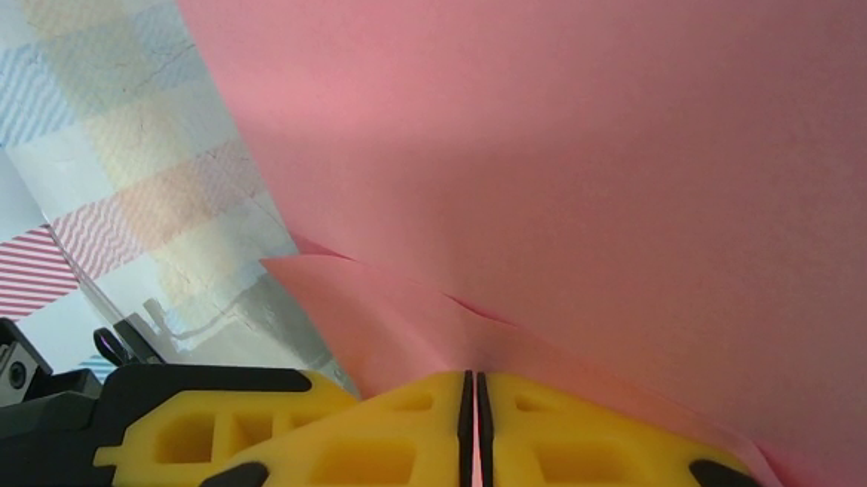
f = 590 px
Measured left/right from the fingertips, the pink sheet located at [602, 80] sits 11mm to the right.
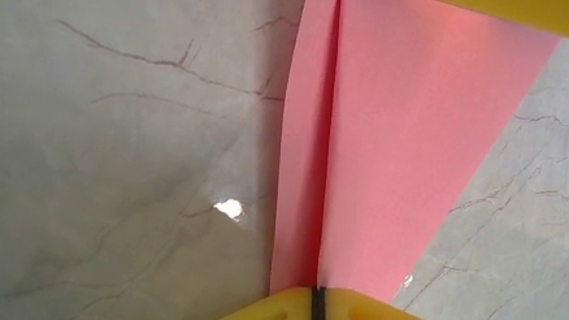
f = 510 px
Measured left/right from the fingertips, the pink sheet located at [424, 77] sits 22mm to the right.
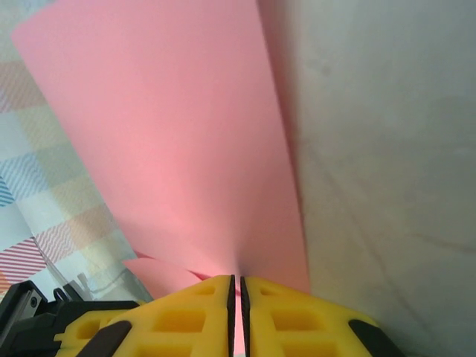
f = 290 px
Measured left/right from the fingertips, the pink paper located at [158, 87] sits 22mm to the left.
